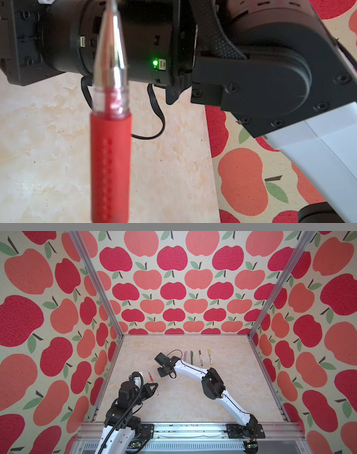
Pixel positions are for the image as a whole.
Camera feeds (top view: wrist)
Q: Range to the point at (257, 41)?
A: approximately 14.3 cm
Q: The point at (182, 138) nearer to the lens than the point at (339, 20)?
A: yes
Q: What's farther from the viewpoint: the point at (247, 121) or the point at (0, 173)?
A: the point at (0, 173)
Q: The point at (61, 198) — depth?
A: approximately 27.3 cm
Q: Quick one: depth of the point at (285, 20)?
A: approximately 14.2 cm
